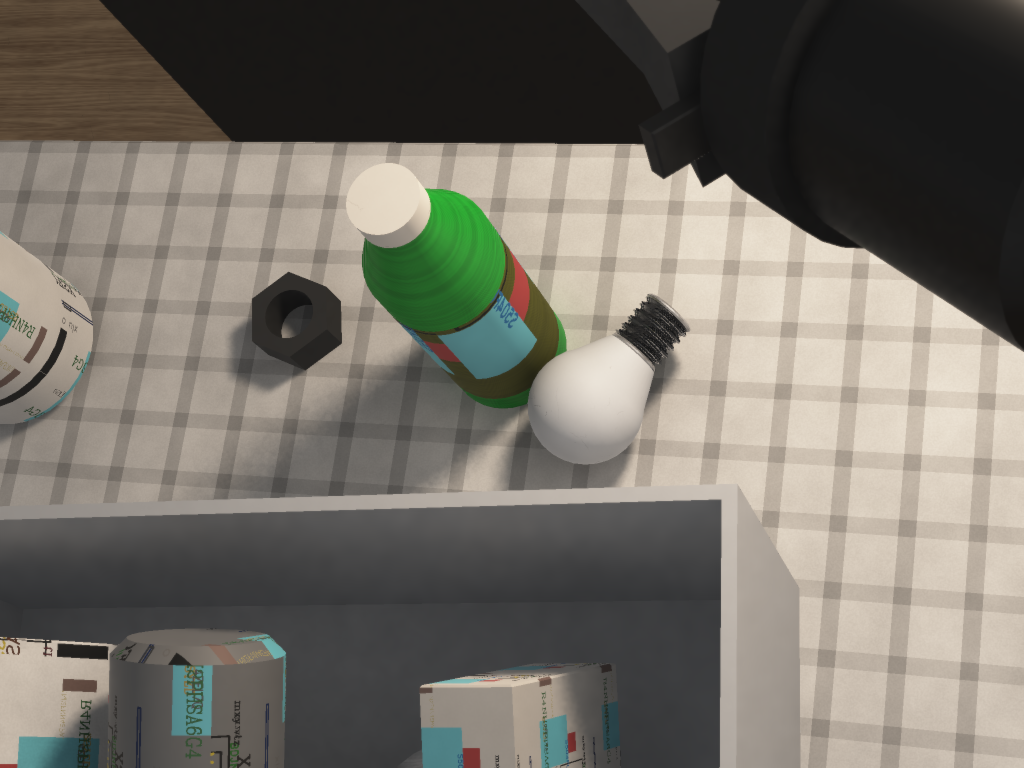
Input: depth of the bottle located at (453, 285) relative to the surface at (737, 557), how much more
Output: About 10.5 centimetres.
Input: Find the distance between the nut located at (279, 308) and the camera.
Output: About 87.6 centimetres.
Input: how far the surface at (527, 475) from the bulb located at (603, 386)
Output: About 7.1 centimetres.
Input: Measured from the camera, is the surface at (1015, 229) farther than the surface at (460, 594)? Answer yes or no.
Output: No.
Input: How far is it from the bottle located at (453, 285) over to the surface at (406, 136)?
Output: About 85.1 centimetres.
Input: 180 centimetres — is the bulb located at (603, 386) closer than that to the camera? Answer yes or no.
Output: Yes.
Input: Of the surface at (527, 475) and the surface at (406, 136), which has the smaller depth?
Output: The surface at (527, 475).
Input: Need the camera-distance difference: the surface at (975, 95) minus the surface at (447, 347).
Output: About -42.6 centimetres.
